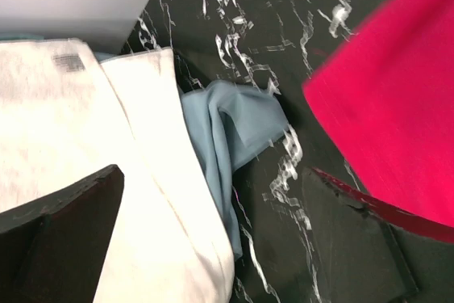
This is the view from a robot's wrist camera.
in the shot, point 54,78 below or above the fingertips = Above.
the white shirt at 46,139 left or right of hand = Left.
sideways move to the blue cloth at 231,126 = Right: 1.6 cm.
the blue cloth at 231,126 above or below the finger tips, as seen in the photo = Above.
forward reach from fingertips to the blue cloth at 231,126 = 11.6 cm.
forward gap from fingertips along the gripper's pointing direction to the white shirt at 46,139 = 12.1 cm.
